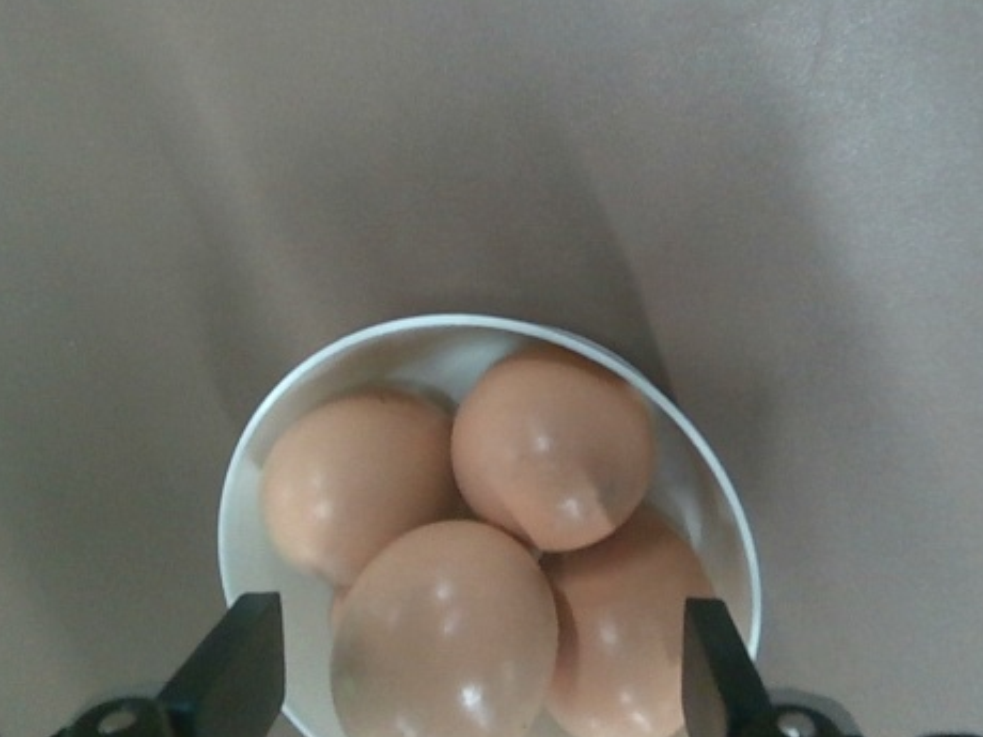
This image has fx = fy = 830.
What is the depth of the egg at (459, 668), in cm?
15.6
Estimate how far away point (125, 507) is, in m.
0.242
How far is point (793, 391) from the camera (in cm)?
19.7
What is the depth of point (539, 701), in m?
0.158
